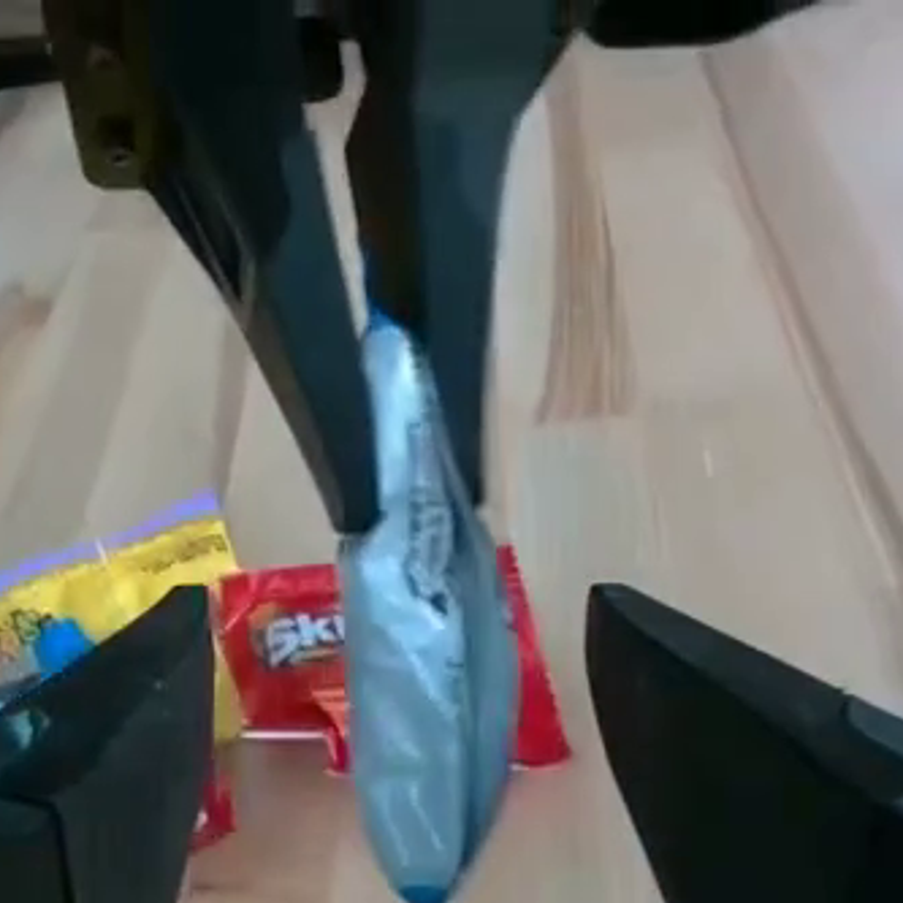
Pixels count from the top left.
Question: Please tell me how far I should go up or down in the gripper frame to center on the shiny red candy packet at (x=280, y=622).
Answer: Down: 5.8 cm.

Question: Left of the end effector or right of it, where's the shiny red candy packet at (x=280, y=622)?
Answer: Left.

